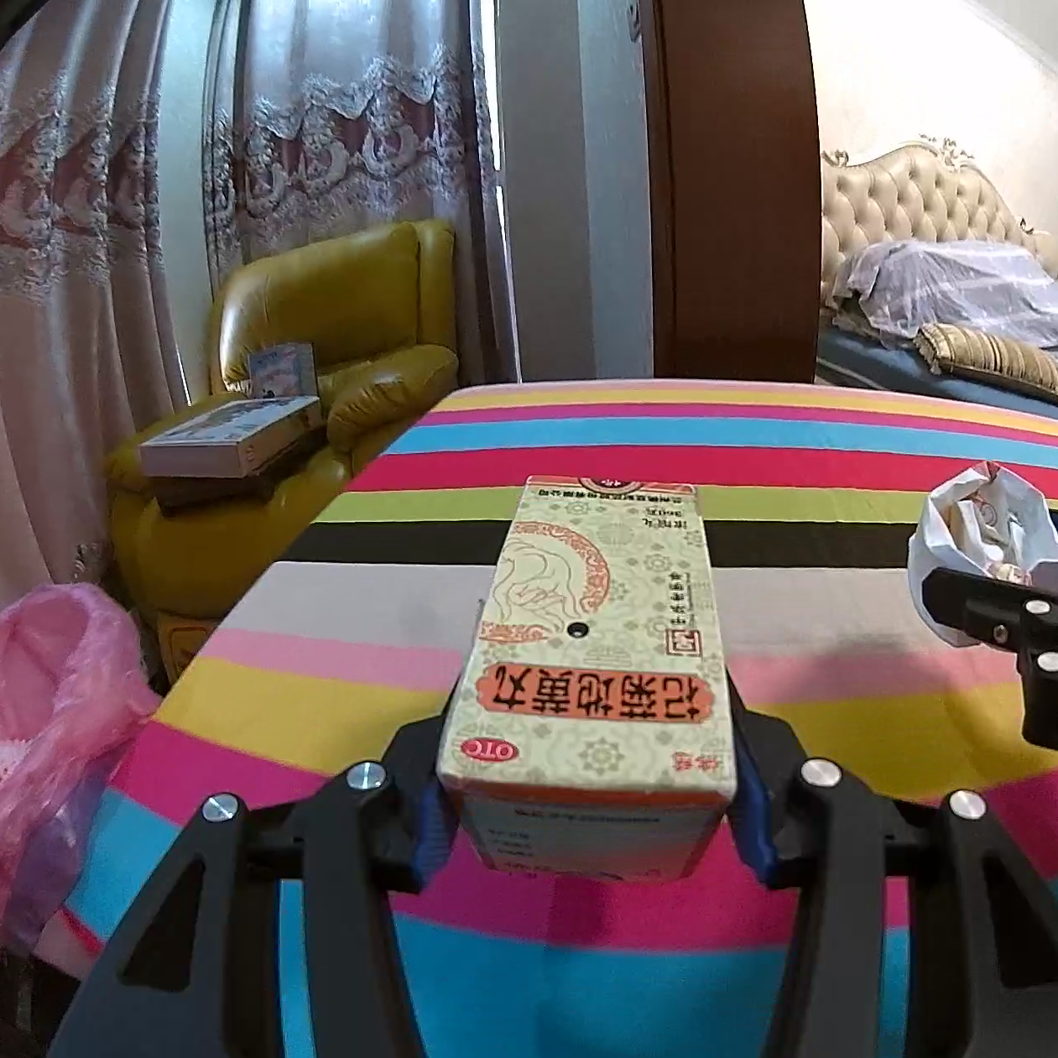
Operator: Looking at the picture, what's the actual width of the box @ (585, 753)?
Robot: Somewhere near 4.9 centimetres.
Operator: In this image, which is closer: the box @ (585, 753) or the yellow armchair?
Robot: It's the box.
Operator: how far away is the box @ (585, 753) from the yellow armchair @ (370, 298)
Robot: Straight line: 151.3 centimetres.
